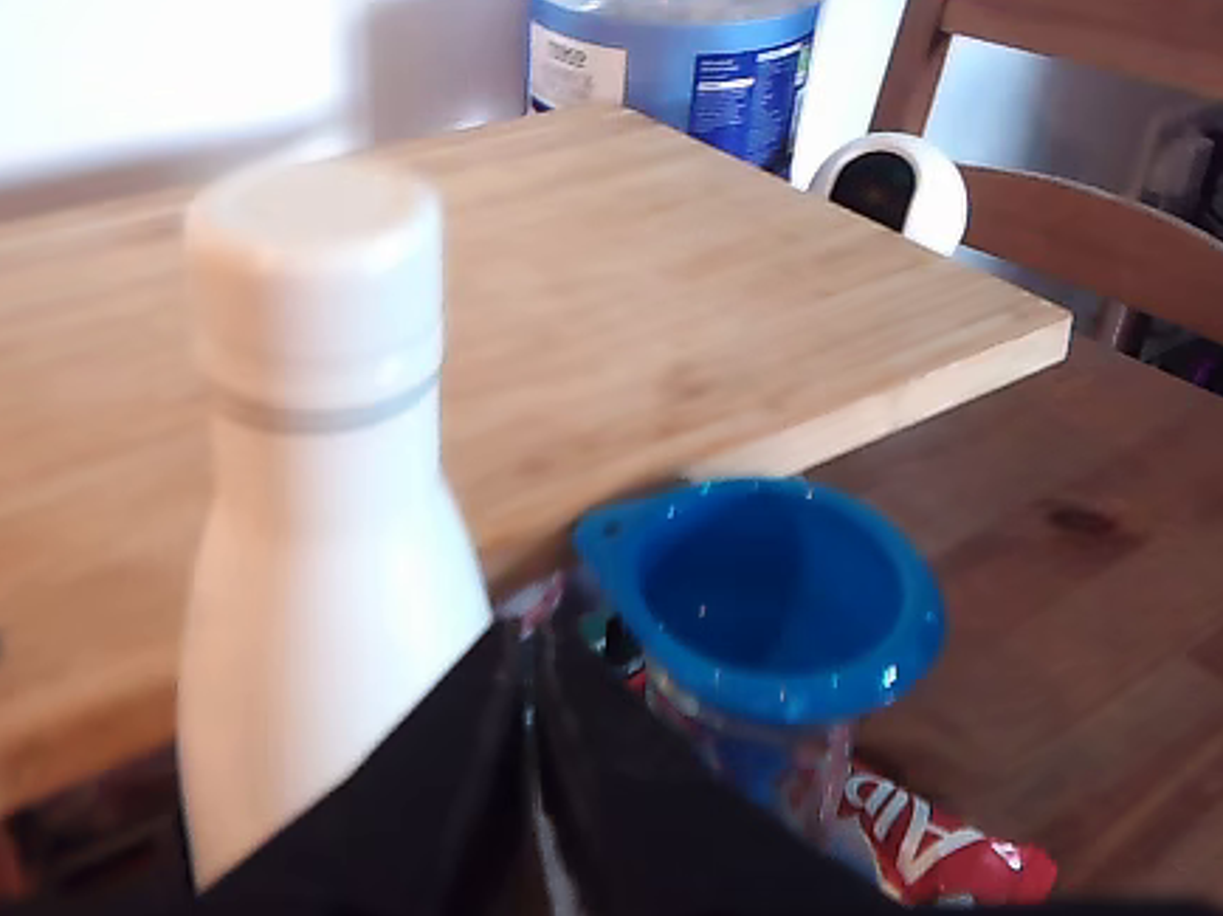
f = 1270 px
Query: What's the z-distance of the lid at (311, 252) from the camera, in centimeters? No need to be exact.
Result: 19 cm.
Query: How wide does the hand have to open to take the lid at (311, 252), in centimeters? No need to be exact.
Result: 4 cm.
